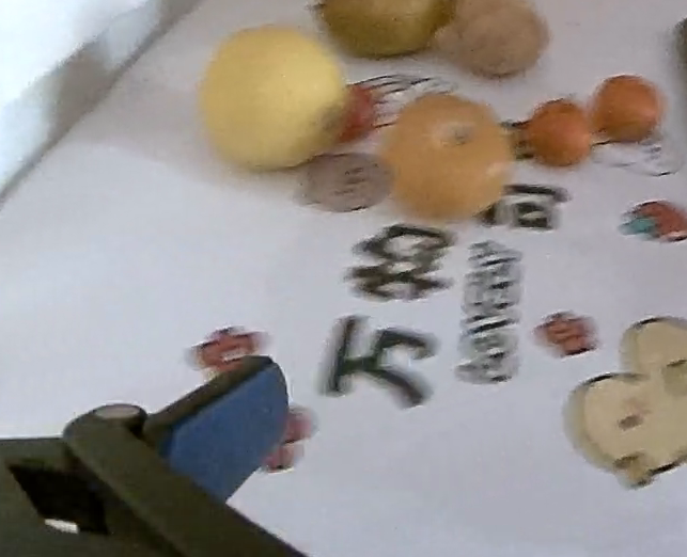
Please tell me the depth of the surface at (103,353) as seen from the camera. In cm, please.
24.8 centimetres
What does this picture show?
It shows a white surface printed with large dark characters and small drawings, with yellow, orange, greenish and brown round objects near the top and part of a dark gripper with a blue pad at the lower left.
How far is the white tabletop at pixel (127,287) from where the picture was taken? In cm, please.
27.1 centimetres
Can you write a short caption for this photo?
A gripper reaches over a white printed surface with several round, fruit-like objects on it.
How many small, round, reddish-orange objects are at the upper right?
There are two small reddish-orange round objects there.
